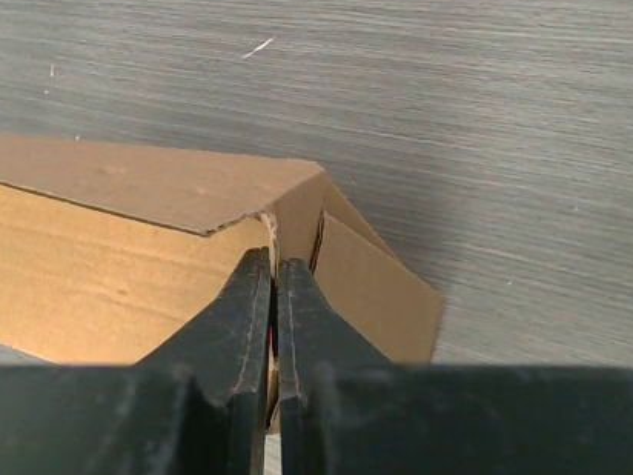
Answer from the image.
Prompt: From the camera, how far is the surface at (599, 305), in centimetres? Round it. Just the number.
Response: 30

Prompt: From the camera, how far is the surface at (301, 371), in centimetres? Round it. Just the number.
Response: 8

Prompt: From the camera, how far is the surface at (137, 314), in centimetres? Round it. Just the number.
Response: 19

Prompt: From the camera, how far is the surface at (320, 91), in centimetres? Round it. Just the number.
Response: 37

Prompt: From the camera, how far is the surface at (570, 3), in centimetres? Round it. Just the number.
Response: 32

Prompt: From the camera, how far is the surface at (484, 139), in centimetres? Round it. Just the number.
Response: 33

